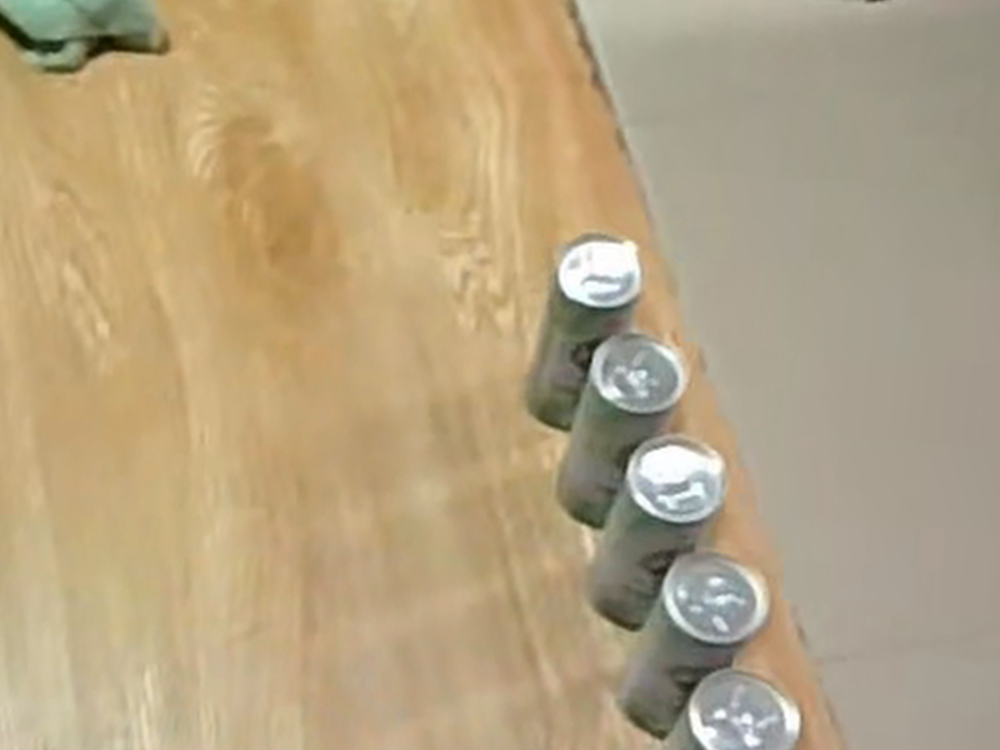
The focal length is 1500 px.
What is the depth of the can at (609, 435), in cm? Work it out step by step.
Opposite edges: (653, 338), (579, 522)
Real size ≈ 11.5 cm
Size in pixels = √((653 − 579)² + (522 − 338)²) = 198 px
Depth = focal length × real size / size in pixels = 1500 × 11.5 / 198 = 87.1 cm
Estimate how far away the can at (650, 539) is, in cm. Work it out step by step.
Opposite edges: (693, 440), (617, 627)
Real size ≈ 11.3 cm
Size in pixels = √((693 − 617)² + (627 − 440)²) = 202 px
Depth = focal length × real size / size in pixels = 1500 × 11.3 / 202 = 83.9 cm
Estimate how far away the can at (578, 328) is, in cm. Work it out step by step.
Opposite edges: (608, 236), (561, 430)
Real size ≈ 11.9 cm
Size in pixels = √((608 − 561)² + (430 − 236)²) = 200 px
Depth = focal length × real size / size in pixels = 1500 × 11.9 / 200 = 89.2 cm
